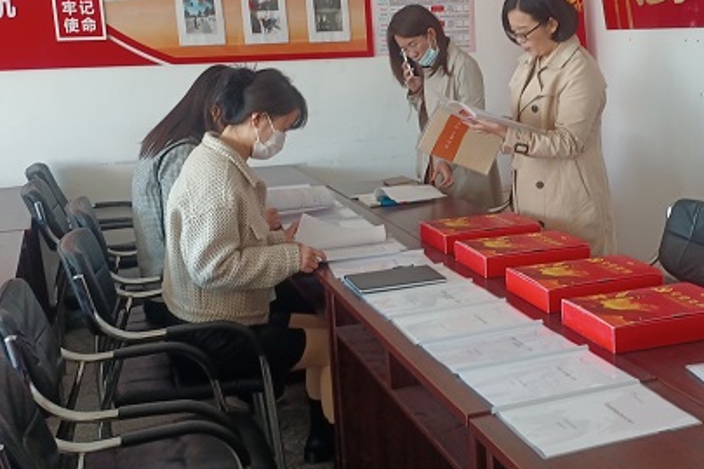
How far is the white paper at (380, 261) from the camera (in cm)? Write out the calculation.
Endpoints: (329, 269), (427, 257)
Physical size ≈ 29.2 cm
Size in pixels = √((427 − 329)² + (269 − 257)²) = 99 px
Focal length ≈ 1020 px
Distance from the camera = focal length × physical size / size in pixels = 1020 × 29.2 / 99 = 300.8 cm
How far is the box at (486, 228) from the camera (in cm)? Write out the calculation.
Endpoints: (420, 239), (539, 222)
Physical size ≈ 39.1 cm
Size in pixels = √((539 − 420)² + (239 − 222)²) = 120 px
Distance from the camera = focal length × physical size / size in pixels = 1020 × 39.1 / 120 = 332.4 cm
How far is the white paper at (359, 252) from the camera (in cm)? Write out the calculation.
Endpoints: (325, 257), (403, 244)
Physical size ≈ 25.1 cm
Size in pixels = √((403 − 325)² + (257 − 244)²) = 79 px
Distance from the camera = focal length × physical size / size in pixels = 1020 × 25.1 / 79 = 324.1 cm
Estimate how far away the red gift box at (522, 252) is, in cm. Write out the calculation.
Endpoints: (457, 262), (588, 245)
Physical size ≈ 38.6 cm
Size in pixels = √((588 − 457)² + (262 − 245)²) = 132 px
Distance from the camera = focal length × physical size / size in pixels = 1020 × 38.6 / 132 = 298.3 cm
